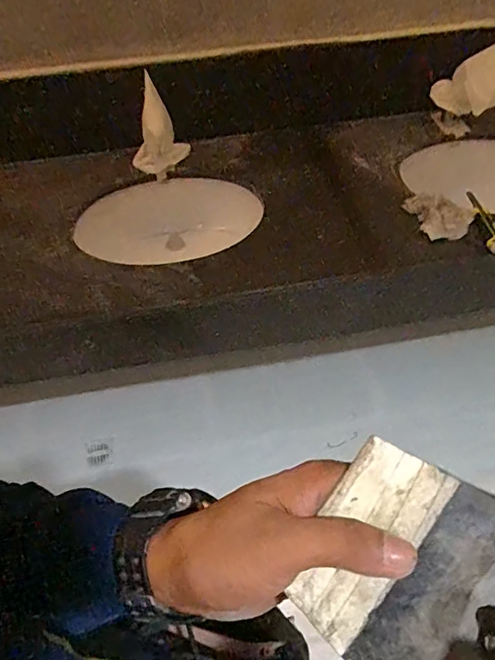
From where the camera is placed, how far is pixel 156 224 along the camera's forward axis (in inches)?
52.64

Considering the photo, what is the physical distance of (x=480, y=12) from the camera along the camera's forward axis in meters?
1.237

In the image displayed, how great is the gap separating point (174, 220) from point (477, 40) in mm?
901

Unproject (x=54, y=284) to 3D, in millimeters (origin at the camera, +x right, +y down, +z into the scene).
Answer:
(-390, -90, 985)

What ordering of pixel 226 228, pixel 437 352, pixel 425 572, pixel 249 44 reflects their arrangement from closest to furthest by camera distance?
pixel 425 572, pixel 249 44, pixel 226 228, pixel 437 352

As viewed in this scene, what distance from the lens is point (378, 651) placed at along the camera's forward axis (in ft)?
0.677

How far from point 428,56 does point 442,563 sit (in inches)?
53.23

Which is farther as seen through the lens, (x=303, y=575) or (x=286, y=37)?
(x=286, y=37)

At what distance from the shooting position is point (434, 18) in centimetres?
119.3

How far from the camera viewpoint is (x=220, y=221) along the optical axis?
1.334 metres

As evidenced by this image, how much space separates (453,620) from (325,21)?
119.9 cm

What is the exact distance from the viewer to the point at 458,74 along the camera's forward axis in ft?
4.133

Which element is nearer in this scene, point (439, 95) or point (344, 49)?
point (344, 49)

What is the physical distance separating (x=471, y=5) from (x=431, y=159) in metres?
0.353

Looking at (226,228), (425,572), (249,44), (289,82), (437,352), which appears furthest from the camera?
(437,352)

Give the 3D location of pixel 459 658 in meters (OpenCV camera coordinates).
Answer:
(0.088, 0.136, 0.197)

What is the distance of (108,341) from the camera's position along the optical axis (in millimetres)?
1097

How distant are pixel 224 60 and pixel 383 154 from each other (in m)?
0.524

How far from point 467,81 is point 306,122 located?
15.55 inches

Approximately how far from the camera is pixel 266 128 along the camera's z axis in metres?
1.266

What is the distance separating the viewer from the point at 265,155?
4.263 feet

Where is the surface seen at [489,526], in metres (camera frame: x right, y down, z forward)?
(0.106, 0.086, 0.211)

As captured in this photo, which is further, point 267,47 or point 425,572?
point 267,47
